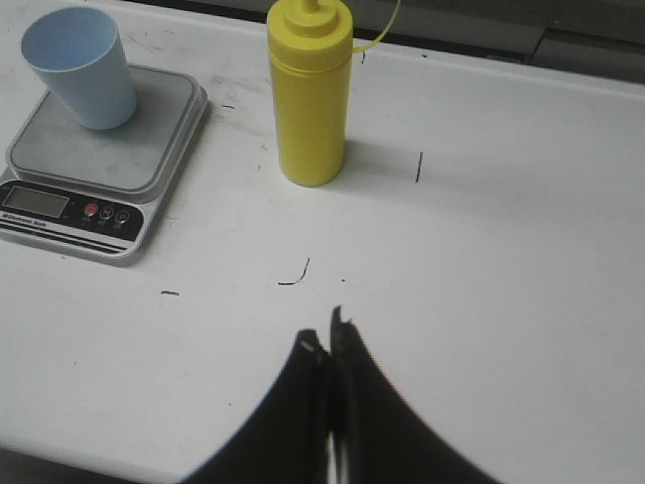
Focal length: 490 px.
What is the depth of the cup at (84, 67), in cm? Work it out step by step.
Real size ~ 6.9 cm
Endpoints: (53, 93), (119, 40)
Size in the image = sqrt((119 - 53)**2 + (93 - 40)**2) = 85 px
Distance = focal length * real size / size in the image = 490 * 6.9 / 85 = 39.8 cm
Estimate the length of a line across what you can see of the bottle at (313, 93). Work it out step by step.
Real size ~ 5.7 cm
Endpoints: (273, 93), (348, 93)
Size in the image = 348 - 273 = 75 px
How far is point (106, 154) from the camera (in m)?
0.442
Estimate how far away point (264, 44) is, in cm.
56.8
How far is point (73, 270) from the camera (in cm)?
42.8
